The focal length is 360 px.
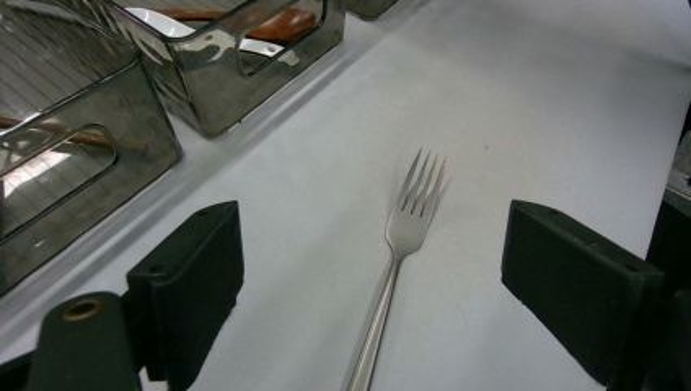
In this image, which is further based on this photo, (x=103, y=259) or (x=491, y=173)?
(x=491, y=173)

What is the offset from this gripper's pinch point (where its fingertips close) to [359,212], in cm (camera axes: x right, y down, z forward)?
(-0.1, 0.3, 10.5)

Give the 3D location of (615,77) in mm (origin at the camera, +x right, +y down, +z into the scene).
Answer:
(236, -104, 306)

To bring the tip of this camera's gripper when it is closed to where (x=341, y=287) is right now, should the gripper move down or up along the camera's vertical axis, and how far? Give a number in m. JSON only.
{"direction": "down", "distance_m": 0.043}

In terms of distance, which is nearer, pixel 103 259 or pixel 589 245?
pixel 589 245

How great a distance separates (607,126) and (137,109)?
324 millimetres

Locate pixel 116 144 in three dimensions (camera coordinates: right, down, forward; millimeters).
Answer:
(-116, -26, 178)

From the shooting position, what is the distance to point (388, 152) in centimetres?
24.4

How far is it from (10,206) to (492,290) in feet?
0.91

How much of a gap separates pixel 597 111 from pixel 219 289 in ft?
1.05

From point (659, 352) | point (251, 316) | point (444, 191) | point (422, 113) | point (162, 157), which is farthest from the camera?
point (422, 113)

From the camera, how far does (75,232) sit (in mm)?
188

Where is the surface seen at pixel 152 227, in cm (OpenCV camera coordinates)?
(-11.1, 1.8, 20.3)

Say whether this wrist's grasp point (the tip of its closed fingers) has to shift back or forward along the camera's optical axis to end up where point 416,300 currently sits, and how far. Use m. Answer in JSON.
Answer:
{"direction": "forward", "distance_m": 0.080}

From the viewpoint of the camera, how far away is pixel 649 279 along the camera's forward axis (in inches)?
2.42

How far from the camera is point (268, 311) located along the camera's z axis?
0.18 meters

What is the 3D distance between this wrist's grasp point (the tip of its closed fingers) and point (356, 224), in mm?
101

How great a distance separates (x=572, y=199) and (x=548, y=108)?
8.5 centimetres

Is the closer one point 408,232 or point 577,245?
point 577,245

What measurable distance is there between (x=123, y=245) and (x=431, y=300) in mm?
174

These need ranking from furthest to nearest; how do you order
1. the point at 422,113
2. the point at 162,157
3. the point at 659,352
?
the point at 422,113 > the point at 162,157 > the point at 659,352

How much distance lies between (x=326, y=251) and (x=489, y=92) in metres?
0.19

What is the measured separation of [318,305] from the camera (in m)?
0.19

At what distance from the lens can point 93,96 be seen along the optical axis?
0.15 metres

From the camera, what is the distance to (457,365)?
17.8 cm

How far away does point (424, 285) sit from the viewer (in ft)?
0.65

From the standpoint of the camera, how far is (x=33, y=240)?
0.559 ft
